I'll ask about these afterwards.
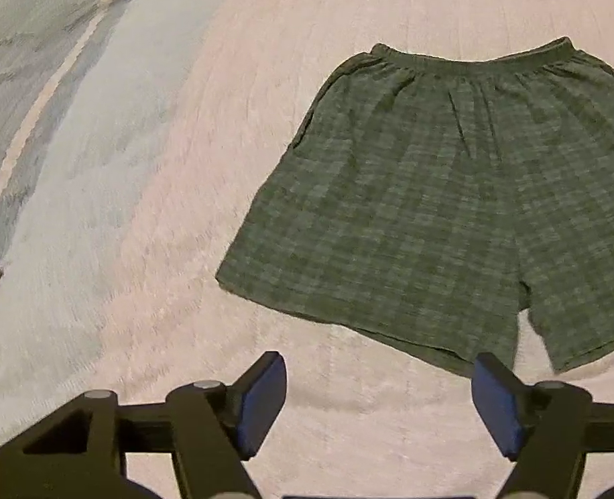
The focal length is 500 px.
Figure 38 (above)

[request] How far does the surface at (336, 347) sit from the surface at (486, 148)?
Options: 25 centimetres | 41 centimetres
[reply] 25 centimetres
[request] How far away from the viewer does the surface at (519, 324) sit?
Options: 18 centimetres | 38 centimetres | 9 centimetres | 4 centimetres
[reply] 38 centimetres
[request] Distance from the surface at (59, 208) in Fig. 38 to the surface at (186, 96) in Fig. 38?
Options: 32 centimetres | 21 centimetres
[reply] 21 centimetres
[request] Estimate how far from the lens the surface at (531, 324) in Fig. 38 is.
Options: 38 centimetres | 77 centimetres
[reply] 38 centimetres
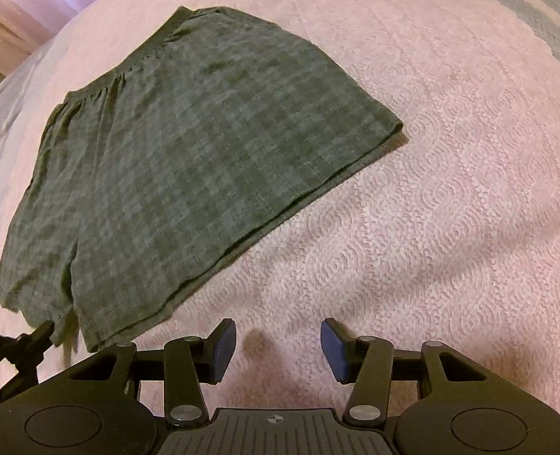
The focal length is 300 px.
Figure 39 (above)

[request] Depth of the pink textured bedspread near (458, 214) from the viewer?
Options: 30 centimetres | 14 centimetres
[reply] 14 centimetres
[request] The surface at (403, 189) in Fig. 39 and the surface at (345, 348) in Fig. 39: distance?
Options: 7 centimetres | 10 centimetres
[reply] 10 centimetres
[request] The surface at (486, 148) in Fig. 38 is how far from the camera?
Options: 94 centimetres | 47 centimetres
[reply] 47 centimetres
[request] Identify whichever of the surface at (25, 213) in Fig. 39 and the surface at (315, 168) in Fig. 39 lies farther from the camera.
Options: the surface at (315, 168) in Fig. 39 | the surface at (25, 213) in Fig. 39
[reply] the surface at (25, 213) in Fig. 39
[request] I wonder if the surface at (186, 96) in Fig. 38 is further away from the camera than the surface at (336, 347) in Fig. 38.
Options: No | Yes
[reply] Yes
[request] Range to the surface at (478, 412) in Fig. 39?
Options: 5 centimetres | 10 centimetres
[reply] 5 centimetres
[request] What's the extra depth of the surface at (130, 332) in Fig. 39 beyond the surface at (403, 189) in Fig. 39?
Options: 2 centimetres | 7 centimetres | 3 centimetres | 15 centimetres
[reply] 3 centimetres
